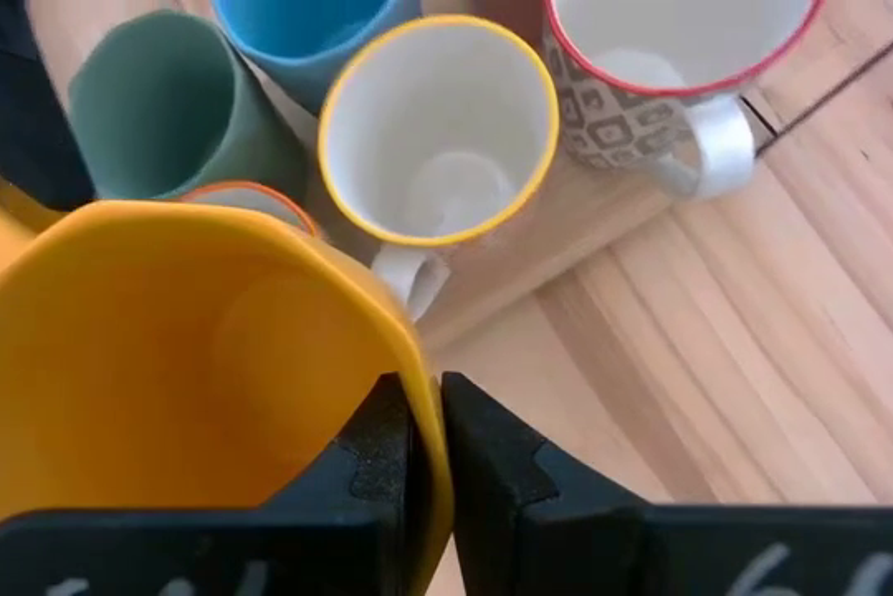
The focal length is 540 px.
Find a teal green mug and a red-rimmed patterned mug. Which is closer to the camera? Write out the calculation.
Teal green mug: at (157, 108), depth: about 27.1 cm
Red-rimmed patterned mug: at (663, 67), depth: about 19.0 cm
Comparison: 19.0 < 27.1
Answer: red-rimmed patterned mug
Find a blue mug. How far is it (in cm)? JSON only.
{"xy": [298, 33], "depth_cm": 27.7}
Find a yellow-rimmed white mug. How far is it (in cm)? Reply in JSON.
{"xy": [440, 134], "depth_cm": 26.7}
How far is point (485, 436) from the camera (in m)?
0.077
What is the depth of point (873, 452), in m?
0.270
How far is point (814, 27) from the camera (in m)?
0.299
